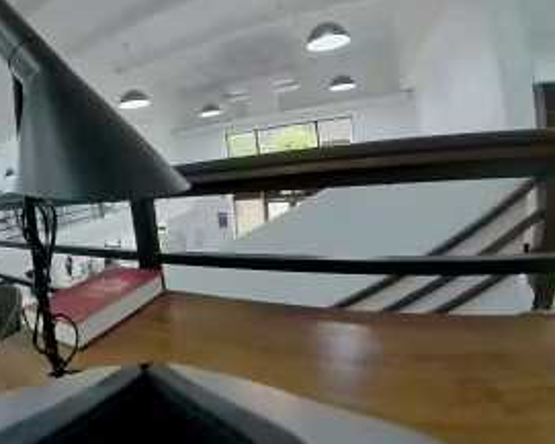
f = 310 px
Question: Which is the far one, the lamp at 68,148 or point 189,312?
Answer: point 189,312

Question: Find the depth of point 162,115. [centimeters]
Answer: 691 centimeters

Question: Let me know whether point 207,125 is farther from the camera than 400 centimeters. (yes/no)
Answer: yes

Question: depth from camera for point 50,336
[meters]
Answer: 0.27 meters

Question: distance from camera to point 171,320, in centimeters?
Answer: 55 centimeters

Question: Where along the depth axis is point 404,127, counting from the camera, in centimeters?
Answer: 697 centimeters

